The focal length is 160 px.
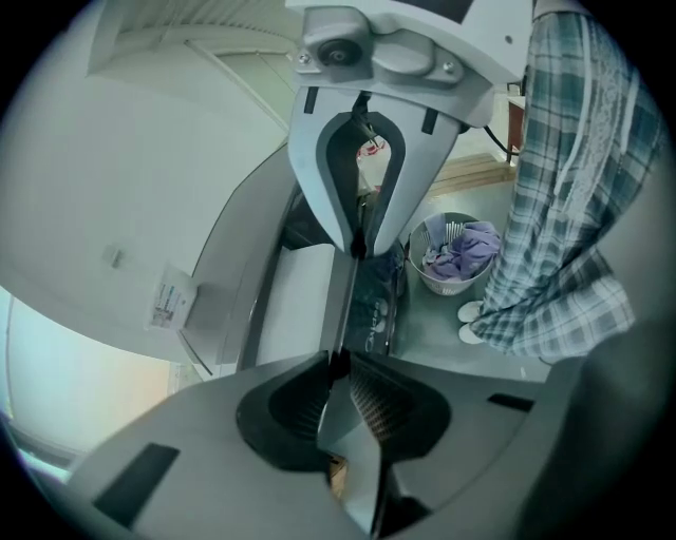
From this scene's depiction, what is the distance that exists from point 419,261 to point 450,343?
1.567 ft

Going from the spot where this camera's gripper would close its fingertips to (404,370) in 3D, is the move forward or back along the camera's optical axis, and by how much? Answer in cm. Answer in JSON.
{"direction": "back", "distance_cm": 4.3}

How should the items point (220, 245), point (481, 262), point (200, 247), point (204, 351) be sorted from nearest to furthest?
point (204, 351) → point (220, 245) → point (481, 262) → point (200, 247)

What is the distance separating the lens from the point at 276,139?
1370 mm

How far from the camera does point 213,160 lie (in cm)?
82.0

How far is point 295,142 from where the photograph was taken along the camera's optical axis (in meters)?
0.084

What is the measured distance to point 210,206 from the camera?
32.02 inches

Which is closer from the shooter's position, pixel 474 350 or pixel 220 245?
pixel 220 245

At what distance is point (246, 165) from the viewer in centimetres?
105.8

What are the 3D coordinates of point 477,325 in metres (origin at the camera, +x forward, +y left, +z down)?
(0.608, -0.692, 0.263)

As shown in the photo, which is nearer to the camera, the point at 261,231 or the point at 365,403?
the point at 365,403

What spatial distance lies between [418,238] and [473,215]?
0.642 m

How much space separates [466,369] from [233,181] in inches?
72.93

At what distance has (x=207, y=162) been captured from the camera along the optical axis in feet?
2.563

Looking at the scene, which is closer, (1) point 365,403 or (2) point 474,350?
(1) point 365,403

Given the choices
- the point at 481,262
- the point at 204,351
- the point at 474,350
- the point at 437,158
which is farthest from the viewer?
the point at 474,350

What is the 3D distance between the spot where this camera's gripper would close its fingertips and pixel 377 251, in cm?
7.2

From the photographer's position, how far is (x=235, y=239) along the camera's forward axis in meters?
0.264

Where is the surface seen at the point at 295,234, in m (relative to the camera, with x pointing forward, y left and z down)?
(0.200, 0.053, -0.048)

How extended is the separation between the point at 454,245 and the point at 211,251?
1008 millimetres

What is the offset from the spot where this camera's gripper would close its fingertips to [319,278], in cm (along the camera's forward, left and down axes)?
(6.5, 2.7, -4.5)

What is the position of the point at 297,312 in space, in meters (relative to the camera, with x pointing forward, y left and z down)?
(0.166, 0.042, 0.044)

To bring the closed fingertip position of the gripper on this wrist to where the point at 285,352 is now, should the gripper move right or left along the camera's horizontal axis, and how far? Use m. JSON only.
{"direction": "left", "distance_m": 0.060}

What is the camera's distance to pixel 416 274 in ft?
2.956

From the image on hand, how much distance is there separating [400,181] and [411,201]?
0.045 feet

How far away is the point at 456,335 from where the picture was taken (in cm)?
67.7

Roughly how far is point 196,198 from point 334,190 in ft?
3.708
